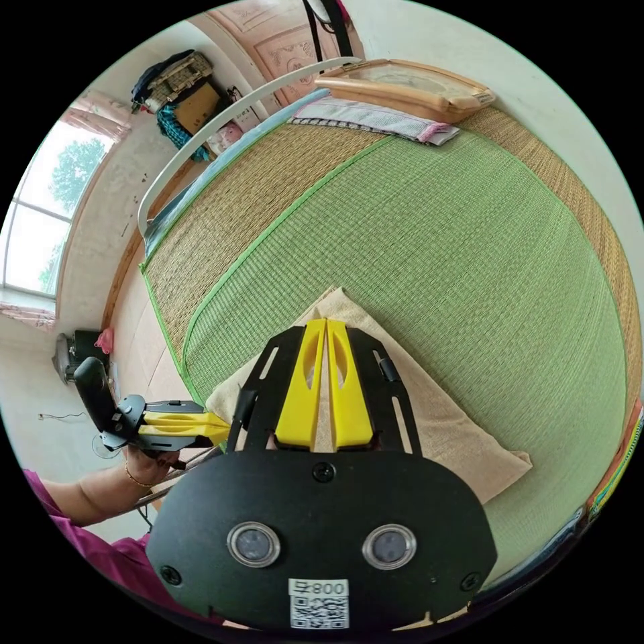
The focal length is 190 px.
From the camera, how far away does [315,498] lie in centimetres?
3.8

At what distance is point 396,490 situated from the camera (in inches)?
1.55

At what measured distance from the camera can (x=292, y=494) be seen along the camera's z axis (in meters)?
0.039

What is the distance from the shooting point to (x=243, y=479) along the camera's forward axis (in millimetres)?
40
